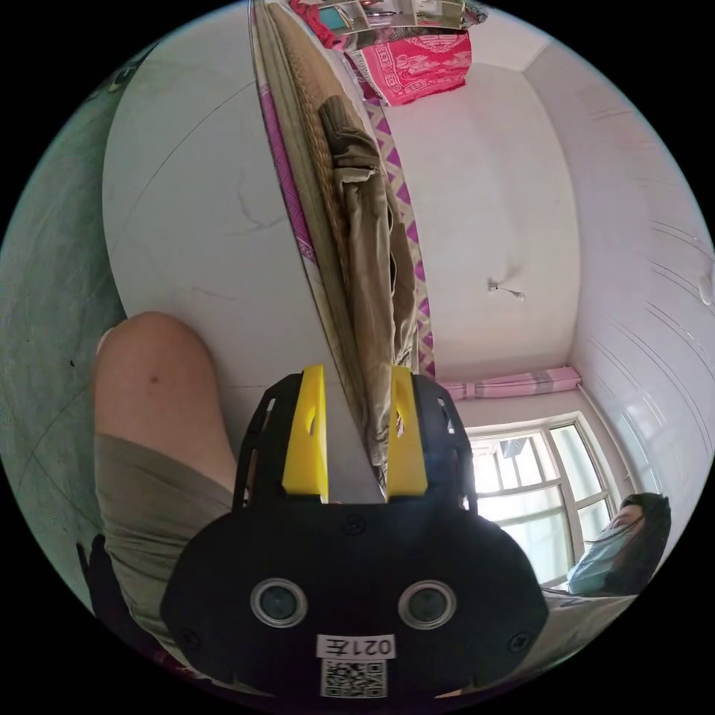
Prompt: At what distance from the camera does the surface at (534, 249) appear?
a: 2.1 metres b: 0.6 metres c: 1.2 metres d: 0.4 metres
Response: a: 2.1 metres

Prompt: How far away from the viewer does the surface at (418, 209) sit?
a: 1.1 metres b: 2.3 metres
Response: b: 2.3 metres

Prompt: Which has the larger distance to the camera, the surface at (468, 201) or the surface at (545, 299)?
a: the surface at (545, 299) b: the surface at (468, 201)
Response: a: the surface at (545, 299)

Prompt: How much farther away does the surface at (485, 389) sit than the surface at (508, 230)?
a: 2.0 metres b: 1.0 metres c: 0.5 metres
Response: b: 1.0 metres

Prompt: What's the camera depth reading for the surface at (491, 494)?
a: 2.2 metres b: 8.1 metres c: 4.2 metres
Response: a: 2.2 metres

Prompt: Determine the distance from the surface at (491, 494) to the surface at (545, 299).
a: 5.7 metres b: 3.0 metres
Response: b: 3.0 metres

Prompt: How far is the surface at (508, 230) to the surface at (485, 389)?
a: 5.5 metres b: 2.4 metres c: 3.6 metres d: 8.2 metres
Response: b: 2.4 metres

